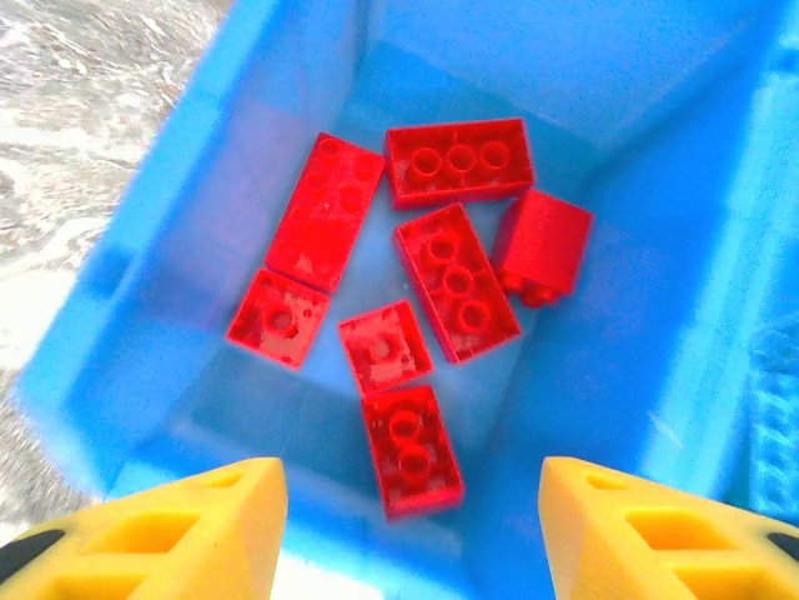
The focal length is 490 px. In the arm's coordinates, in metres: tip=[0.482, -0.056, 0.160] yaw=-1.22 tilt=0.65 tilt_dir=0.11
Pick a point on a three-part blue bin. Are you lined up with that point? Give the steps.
Three-part blue bin: at (649, 100)
Spot straight below the gripper: (365, 434)
Offset right in the picture ≈ 0.116 m
Offset up in the picture ≈ 0.139 m
Picture right, in the arm's axes = (cos(yaw), sin(yaw)) = (cos(-1.22), sin(-1.22)) = (0.344, -0.939)
Picture up, in the arm's axes = (-sin(yaw), cos(yaw)) = (0.939, 0.344)
Move = offset right * picture right + offset up * picture up = 0.116 * (0.344, -0.939) + 0.139 * (0.939, 0.344) = (0.170, -0.061) m
Goal = tip + move = (0.482, -0.056) + (0.170, -0.061) = (0.652, -0.117) m
Length of the move = sqrt(0.170^2 + (-0.061)^2) = 0.181 m
Lined up (within 0.02 m)? 0.181 >= 0.02, so no
